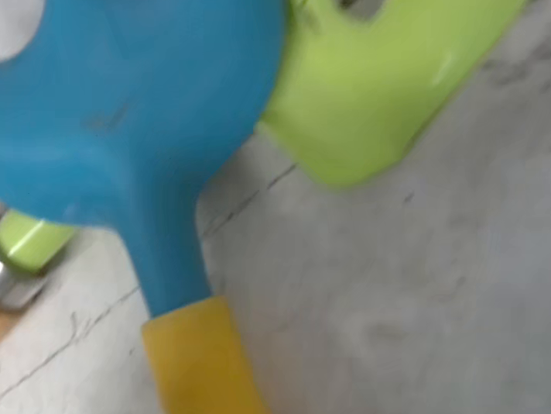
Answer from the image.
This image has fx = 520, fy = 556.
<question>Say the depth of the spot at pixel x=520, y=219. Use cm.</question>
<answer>Roughly 9.6cm from the viewpoint.</answer>
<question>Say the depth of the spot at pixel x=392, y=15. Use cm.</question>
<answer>Roughly 9.2cm from the viewpoint.</answer>
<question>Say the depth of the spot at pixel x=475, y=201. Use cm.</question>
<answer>Roughly 9.8cm from the viewpoint.</answer>
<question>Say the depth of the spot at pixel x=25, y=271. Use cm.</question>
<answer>Roughly 10.6cm from the viewpoint.</answer>
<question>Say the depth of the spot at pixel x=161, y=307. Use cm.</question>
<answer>Roughly 8.4cm from the viewpoint.</answer>
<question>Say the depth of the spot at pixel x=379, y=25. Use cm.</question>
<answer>Roughly 9.3cm from the viewpoint.</answer>
